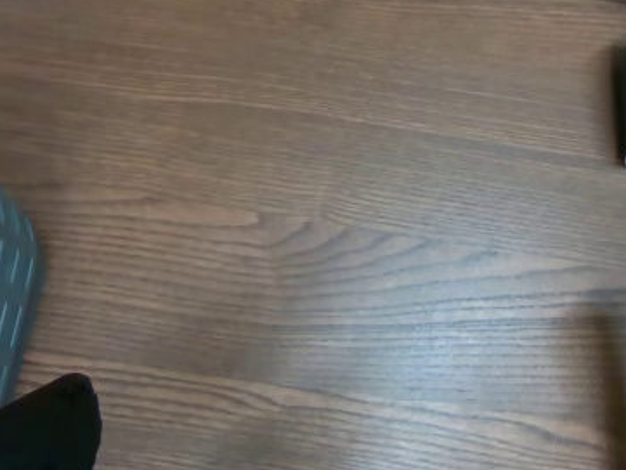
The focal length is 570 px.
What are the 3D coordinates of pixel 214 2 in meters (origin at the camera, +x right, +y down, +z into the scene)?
(-0.084, -0.201, 0.490)

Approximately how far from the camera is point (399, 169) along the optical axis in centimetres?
45.0

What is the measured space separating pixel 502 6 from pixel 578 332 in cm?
29.4

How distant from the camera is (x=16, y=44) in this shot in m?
0.484

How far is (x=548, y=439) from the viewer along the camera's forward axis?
396mm

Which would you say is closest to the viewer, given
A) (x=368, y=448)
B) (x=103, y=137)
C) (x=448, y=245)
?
(x=368, y=448)

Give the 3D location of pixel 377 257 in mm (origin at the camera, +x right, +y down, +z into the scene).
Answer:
(50, 17, 432)

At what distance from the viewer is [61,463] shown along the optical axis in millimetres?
90

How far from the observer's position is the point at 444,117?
0.460 m

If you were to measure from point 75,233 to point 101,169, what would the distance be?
53 mm

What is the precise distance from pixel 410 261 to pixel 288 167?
0.121 meters

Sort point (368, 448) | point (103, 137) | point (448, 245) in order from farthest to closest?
point (103, 137), point (448, 245), point (368, 448)

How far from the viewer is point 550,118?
458mm

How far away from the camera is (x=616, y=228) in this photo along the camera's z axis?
434mm

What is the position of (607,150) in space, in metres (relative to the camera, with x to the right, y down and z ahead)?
(0.252, -0.072, 0.450)

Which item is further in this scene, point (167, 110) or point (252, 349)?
point (167, 110)

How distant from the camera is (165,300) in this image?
0.428m

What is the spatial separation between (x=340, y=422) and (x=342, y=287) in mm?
96

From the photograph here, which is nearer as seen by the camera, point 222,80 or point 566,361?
point 566,361

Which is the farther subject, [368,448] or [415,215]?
[415,215]

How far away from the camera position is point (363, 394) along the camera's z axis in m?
0.408

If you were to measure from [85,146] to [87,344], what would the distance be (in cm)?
15.1

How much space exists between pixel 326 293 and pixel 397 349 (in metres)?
0.067
